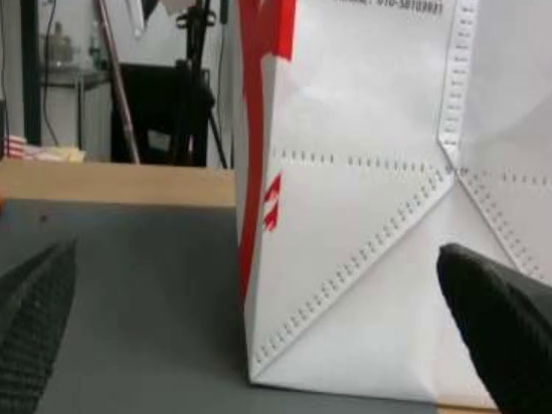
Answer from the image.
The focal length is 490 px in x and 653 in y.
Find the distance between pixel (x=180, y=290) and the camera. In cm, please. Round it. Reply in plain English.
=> I'd say 37cm.
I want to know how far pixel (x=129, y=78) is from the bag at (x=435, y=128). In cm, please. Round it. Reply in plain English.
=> approx 265cm
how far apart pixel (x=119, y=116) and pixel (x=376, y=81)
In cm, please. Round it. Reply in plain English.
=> Best guess: 256cm.
